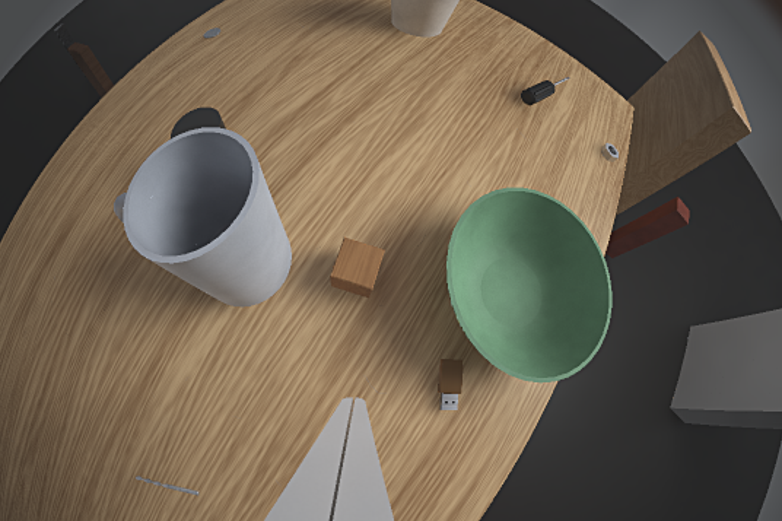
What is the full left/right, up/down, forward/back move of the jaws toward the drill bit located at <169, 486>? I need it in inches. -> left: 6.0 inches, down: 5.1 inches, forward: 0.8 inches
Are the gripper fingertips closer than 30 inches to the nut? -> yes
What advance is still needed to bring the fingertips level with the cube? I need it in inches. -> roughly 4.6 inches
the depth at the plug? I need it in inches. -> roughly 8.8 inches
